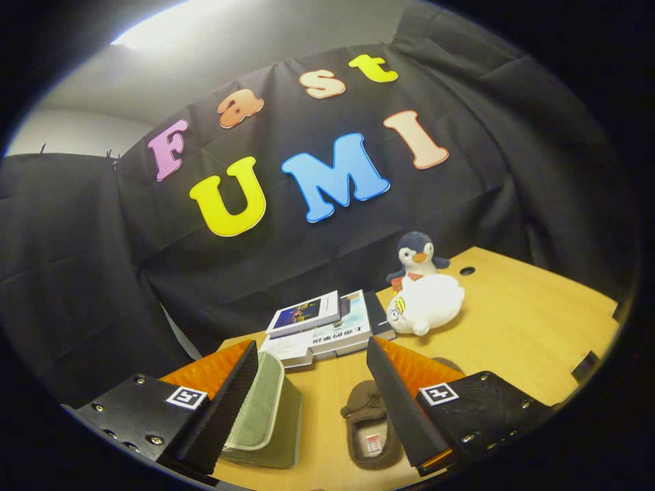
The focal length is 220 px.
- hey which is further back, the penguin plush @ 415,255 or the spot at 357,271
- The spot at 357,271
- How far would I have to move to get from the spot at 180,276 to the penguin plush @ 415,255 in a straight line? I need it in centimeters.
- About 98.1 cm
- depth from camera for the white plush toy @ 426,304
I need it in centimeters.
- About 45.1 cm
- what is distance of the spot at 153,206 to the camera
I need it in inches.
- About 33.0 in
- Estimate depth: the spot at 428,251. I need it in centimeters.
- About 55.5 cm
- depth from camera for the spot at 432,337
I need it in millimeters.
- About 438 mm
